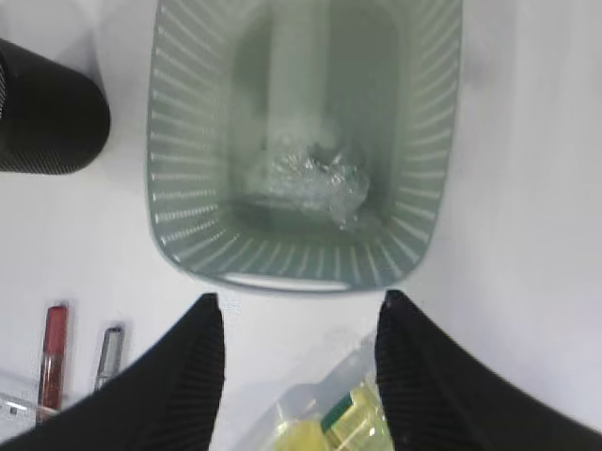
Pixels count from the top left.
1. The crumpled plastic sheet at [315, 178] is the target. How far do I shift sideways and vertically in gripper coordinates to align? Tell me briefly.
Move 13 mm right and 25 mm down.
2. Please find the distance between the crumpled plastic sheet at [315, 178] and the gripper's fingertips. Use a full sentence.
The crumpled plastic sheet at [315, 178] sits 163 mm from the gripper's fingertips.
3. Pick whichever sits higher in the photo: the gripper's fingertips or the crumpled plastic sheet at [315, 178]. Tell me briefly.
In the photo, the crumpled plastic sheet at [315, 178] appears higher than the gripper's fingertips.
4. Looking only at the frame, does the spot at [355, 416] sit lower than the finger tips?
Yes.
